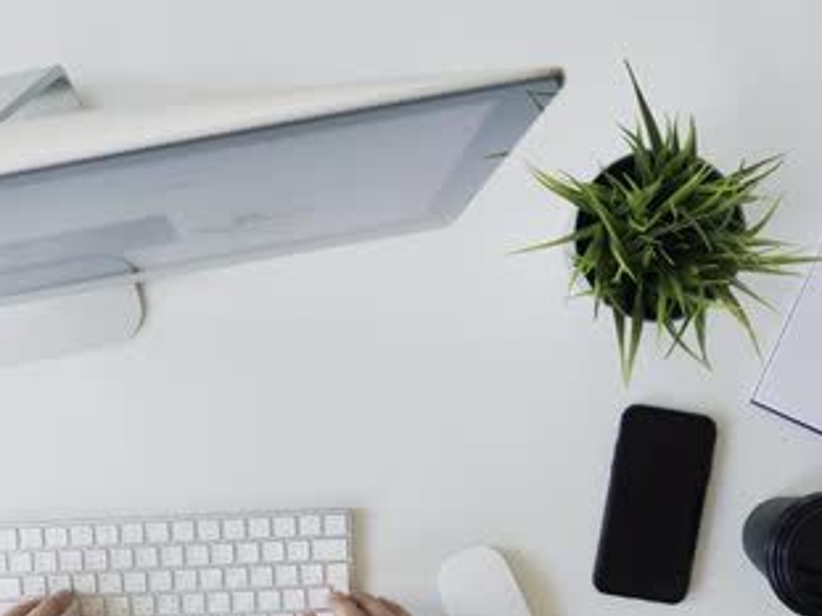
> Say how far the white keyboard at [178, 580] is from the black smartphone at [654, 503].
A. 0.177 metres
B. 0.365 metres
B
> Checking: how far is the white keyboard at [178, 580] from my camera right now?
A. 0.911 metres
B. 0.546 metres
A
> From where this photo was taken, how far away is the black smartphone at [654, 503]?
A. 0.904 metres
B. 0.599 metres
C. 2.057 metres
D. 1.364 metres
A
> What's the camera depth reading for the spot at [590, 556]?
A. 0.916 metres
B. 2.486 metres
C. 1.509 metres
A
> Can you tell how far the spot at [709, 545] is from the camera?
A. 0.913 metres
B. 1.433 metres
A
